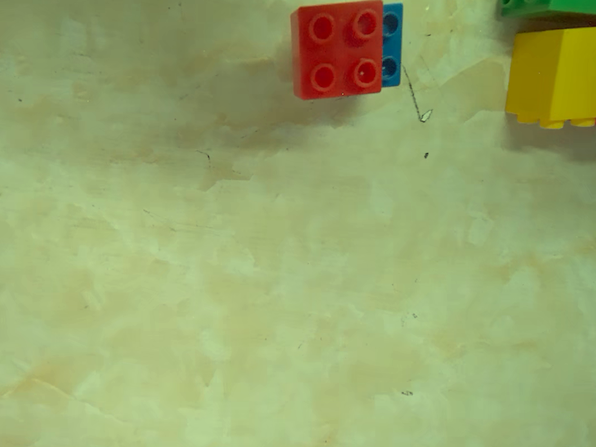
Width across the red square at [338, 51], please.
Just about 1.3 inches.

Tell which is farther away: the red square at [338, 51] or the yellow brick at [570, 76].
The yellow brick is farther.

